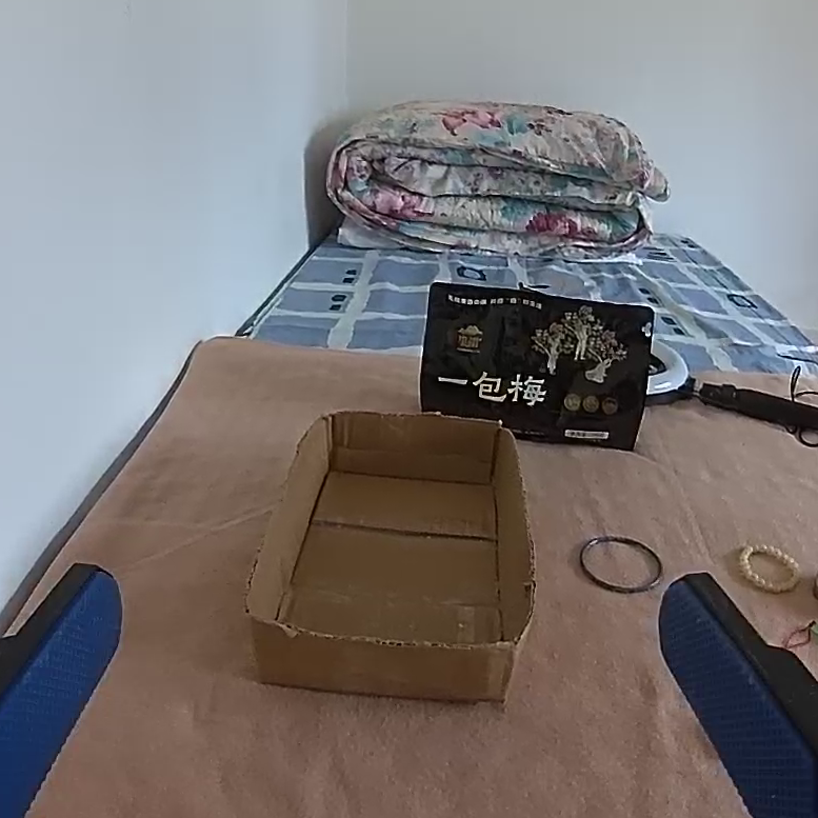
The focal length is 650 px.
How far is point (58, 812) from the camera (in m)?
0.278
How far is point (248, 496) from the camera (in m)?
0.565
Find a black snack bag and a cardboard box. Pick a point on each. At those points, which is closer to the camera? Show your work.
Black snack bag: pixel (554, 367), depth ≈ 64.9 cm
Cardboard box: pixel (396, 558), depth ≈ 49.3 cm
Compare the depths: 49.3 < 64.9
Answer: cardboard box
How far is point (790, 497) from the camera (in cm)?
56.5
